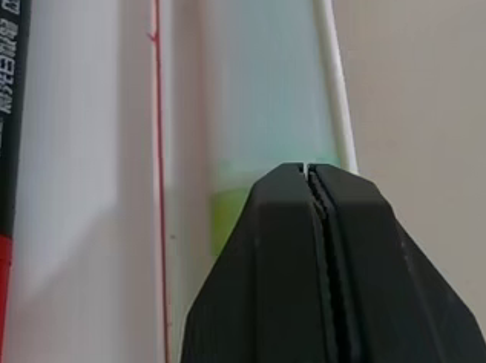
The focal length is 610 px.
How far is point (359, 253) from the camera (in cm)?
6.8
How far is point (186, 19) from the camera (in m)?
0.132
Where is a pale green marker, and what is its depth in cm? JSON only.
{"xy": [269, 103], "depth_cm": 11.8}
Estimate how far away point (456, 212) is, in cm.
12.6
